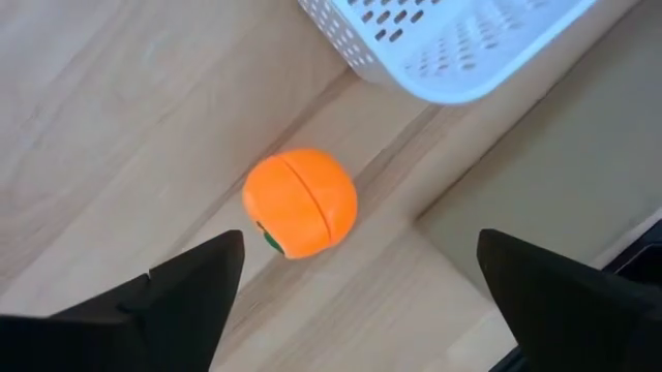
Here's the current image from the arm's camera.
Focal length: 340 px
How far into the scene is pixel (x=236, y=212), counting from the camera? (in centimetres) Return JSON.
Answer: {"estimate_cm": 18.9}
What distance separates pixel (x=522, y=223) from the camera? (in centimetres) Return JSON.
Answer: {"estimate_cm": 21.2}
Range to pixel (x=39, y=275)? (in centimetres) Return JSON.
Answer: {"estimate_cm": 18.0}
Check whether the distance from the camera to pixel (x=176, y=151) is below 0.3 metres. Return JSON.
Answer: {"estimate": true}
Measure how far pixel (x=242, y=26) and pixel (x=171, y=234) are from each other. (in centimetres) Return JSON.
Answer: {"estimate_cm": 11.7}
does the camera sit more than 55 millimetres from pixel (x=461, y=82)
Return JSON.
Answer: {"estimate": true}
